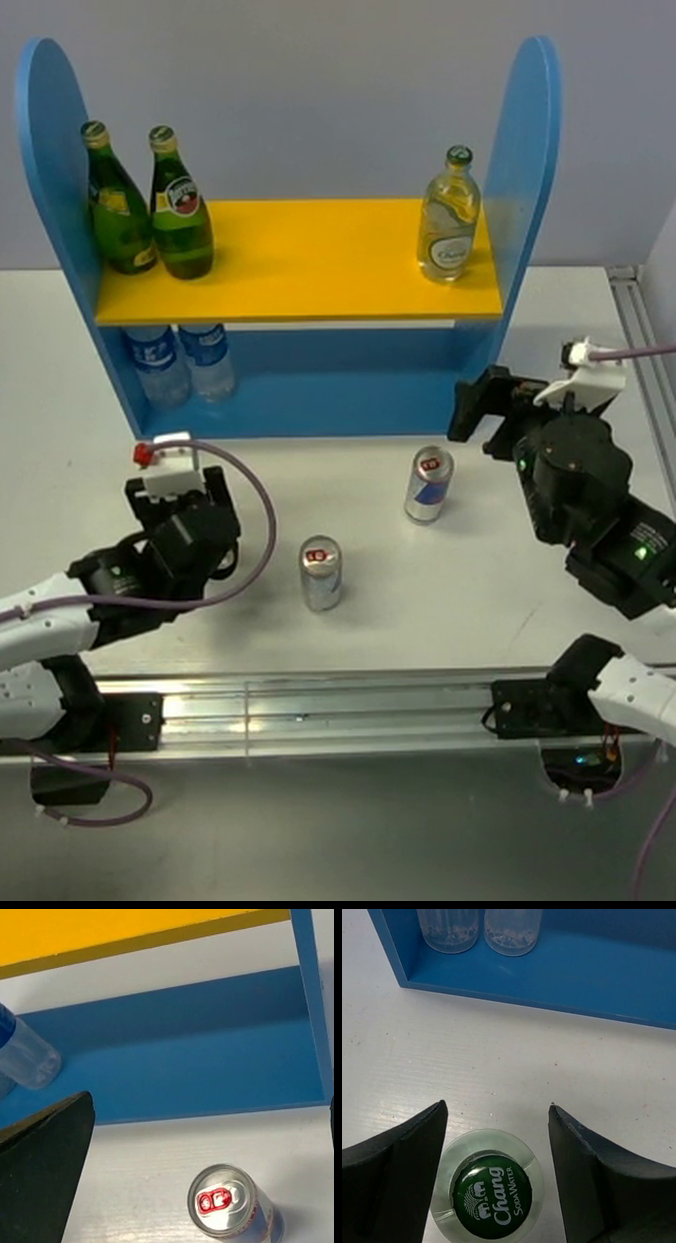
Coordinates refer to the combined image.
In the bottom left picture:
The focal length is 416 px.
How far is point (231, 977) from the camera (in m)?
0.572
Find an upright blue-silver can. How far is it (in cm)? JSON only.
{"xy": [235, 1207], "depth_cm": 29.3}
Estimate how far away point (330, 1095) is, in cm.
43.0
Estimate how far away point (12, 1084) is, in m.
0.574
